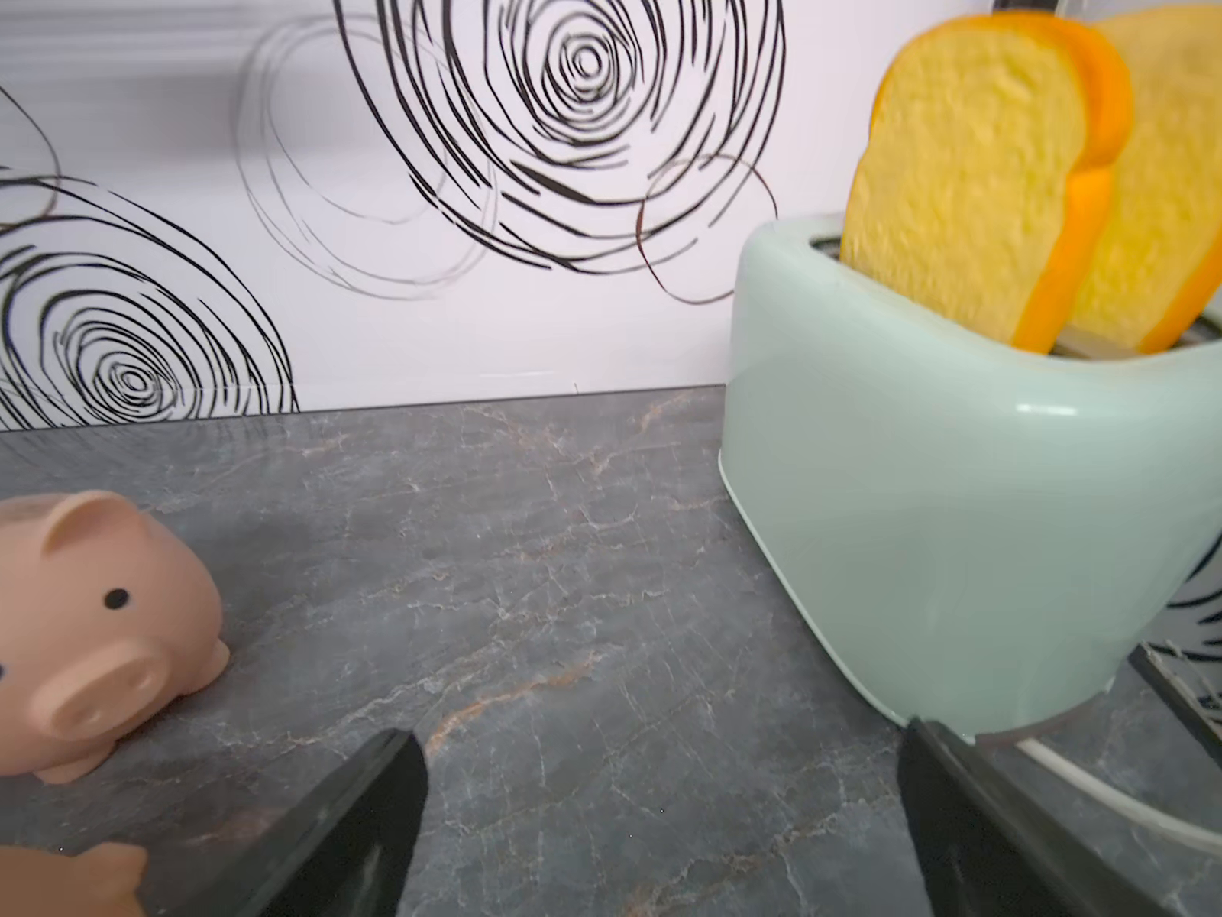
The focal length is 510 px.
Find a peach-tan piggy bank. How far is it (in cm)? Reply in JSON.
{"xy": [82, 603], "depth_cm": 20.1}
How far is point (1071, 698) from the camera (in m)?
0.208
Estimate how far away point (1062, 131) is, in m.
0.147
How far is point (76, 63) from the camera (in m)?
0.369
